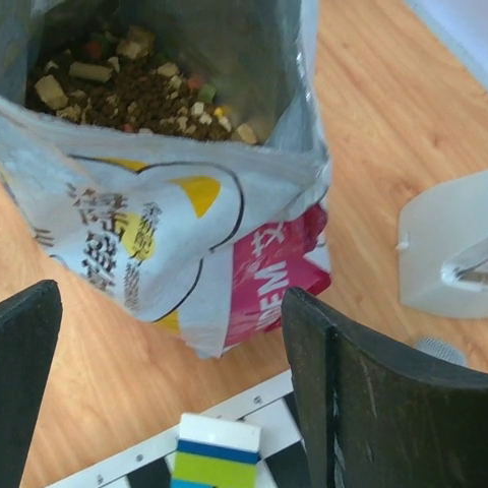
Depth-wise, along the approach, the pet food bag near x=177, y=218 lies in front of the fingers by 3.9 centimeters.
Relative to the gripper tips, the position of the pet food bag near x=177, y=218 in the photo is higher.
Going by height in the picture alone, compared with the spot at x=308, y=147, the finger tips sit lower.
